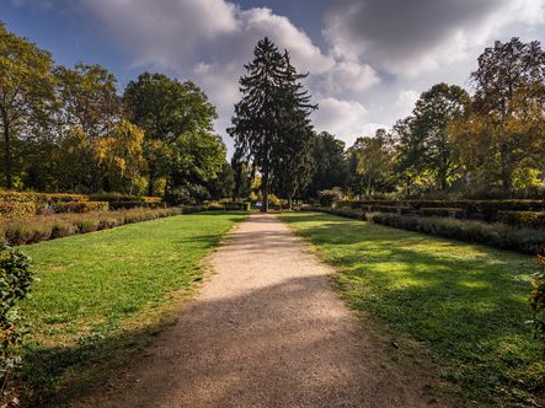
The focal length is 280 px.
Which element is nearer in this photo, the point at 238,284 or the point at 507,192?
the point at 238,284

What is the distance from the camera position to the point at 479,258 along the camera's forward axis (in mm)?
8449

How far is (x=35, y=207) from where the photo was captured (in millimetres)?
15730

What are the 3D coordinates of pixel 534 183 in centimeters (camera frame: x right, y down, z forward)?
(2354, -186, 2593)

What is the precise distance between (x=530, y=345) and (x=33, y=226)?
14669 millimetres

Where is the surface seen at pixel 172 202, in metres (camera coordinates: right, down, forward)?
(-13.61, -0.28, 37.44)

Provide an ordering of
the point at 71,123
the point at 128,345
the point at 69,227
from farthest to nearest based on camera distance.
the point at 71,123 > the point at 69,227 > the point at 128,345

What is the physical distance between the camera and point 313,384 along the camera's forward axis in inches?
113

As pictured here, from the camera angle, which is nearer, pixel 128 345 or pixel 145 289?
pixel 128 345

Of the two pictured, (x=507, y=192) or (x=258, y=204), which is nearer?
(x=507, y=192)

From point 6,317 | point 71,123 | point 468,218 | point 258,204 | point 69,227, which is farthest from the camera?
point 258,204

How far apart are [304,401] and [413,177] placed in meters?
42.0

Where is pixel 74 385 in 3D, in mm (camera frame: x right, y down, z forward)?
(-2005, 1825, 2781)

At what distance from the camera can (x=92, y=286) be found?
18.3 ft

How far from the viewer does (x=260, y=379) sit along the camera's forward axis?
9.58 ft

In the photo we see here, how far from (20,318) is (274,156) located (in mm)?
29595

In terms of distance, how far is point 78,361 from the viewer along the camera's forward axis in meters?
3.19

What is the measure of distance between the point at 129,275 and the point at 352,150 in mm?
61759

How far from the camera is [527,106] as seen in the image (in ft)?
71.3

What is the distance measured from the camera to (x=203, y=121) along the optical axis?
3553 cm

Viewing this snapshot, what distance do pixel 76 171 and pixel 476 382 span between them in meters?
35.5

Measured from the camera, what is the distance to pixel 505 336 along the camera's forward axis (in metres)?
3.81

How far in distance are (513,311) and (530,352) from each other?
1.36m
